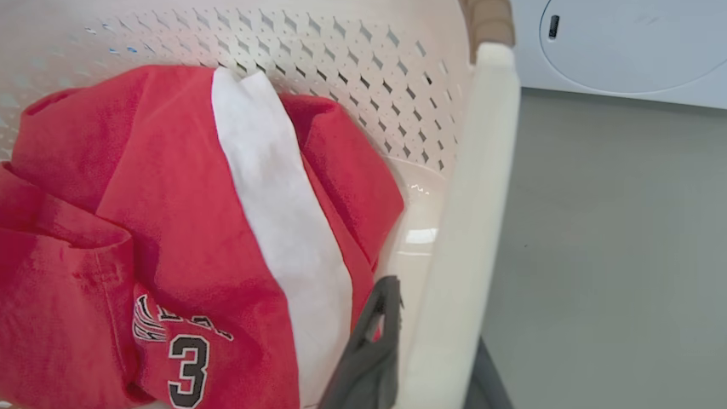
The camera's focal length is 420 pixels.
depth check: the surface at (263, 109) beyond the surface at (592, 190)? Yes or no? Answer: no
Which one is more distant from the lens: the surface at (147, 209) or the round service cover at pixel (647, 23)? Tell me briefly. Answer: Farther: the surface at (147, 209)
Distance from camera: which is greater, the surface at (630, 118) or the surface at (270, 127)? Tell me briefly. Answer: The surface at (630, 118), by depth.
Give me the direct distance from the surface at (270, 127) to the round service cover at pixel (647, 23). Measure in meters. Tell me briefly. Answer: Best guess: 0.161 m.
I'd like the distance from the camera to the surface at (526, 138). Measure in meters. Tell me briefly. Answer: It's 0.232 m away.
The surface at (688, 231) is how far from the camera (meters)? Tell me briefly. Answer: 0.194 m.
